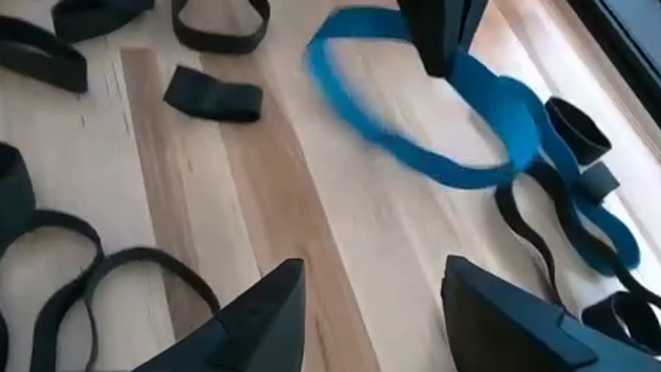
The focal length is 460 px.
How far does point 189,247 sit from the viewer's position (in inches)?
8.72

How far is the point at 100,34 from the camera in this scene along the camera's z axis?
26.8 cm

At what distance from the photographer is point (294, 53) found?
306 millimetres

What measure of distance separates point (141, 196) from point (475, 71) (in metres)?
0.168

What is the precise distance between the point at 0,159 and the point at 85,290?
0.068 meters

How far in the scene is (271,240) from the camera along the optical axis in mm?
235

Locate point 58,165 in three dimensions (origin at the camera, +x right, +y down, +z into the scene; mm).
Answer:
(-131, -10, 223)

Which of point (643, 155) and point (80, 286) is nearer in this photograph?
point (80, 286)

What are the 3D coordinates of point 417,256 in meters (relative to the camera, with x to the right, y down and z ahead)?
(0.049, 0.039, 0.255)

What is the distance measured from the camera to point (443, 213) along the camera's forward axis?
0.904 feet

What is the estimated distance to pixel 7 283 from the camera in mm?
191

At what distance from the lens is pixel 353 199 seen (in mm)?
262

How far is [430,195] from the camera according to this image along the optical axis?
0.917 feet

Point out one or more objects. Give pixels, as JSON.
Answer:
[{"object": "blue rubber band", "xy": [443, 155]}]

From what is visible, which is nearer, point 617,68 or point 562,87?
point 562,87

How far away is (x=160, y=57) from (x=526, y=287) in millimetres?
253

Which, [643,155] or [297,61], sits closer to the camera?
[297,61]

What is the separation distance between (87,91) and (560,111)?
30.8 centimetres
